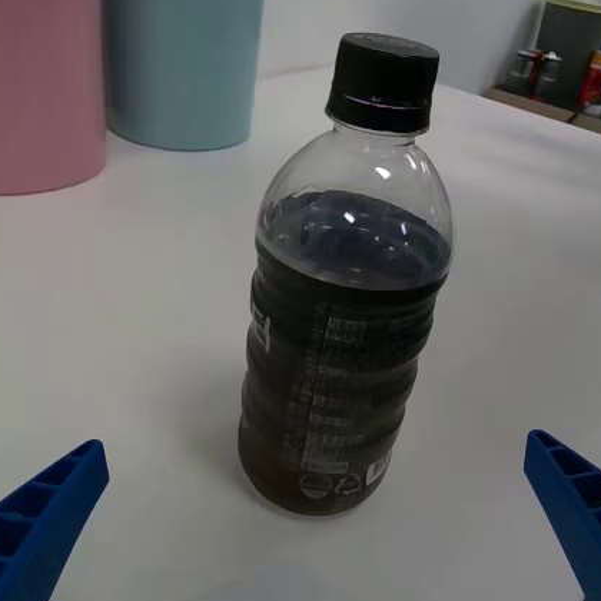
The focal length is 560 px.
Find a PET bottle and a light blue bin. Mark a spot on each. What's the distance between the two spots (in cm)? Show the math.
PET bottle: pixel (345, 305), depth ≈ 17.5 cm
Light blue bin: pixel (181, 12), depth ≈ 48.2 cm
Offset in the image plane ≈ 27.8 cm
Depth offset = 48.2 − 17.5 = 30.7 cm
Total distance = √(offset in the image plane² + depth offset²) = √(27.8² + 30.7²) = 41.4 cm
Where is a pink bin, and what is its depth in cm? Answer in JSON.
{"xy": [29, 20], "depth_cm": 37.6}
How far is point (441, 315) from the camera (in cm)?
37.7
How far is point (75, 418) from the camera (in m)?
0.261
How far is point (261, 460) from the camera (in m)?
0.229
